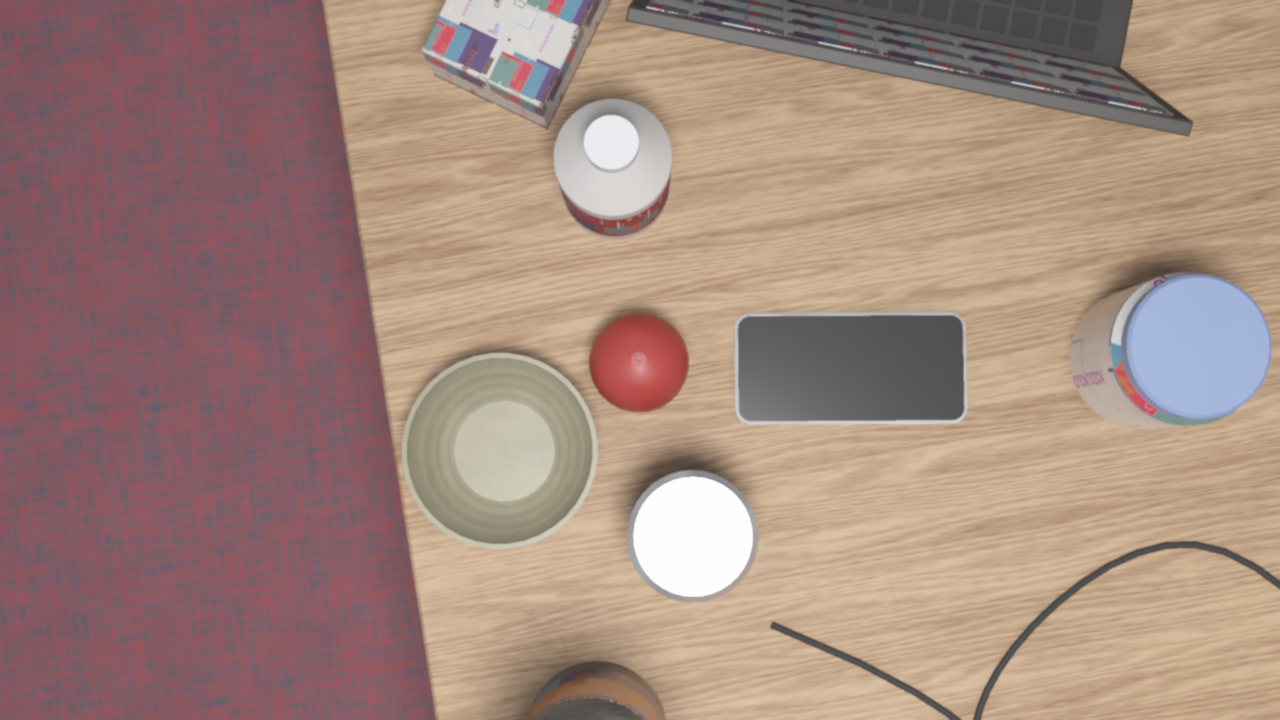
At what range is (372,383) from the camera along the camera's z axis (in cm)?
162.2

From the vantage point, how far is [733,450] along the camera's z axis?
0.984 m

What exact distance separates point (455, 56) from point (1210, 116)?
480mm

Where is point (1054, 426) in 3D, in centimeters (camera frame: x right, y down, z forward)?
(26.2, 4.2, 98.4)

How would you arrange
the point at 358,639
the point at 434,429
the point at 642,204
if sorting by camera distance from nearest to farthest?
the point at 642,204 < the point at 434,429 < the point at 358,639

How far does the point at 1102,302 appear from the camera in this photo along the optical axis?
3.163ft

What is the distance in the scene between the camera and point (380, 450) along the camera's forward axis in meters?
1.617

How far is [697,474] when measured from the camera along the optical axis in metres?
0.875

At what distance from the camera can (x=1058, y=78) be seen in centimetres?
87.4

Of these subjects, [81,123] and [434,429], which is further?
[81,123]

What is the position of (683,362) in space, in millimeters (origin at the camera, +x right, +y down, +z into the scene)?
(26, 2, 945)

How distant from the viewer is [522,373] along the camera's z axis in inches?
38.04

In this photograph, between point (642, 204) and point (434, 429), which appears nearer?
point (642, 204)

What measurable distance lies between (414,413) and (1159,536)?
471 millimetres

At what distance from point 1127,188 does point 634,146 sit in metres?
0.343

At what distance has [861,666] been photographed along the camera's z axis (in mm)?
970

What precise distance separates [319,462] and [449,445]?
675 mm

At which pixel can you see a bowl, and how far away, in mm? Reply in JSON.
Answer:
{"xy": [499, 451], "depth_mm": 980}
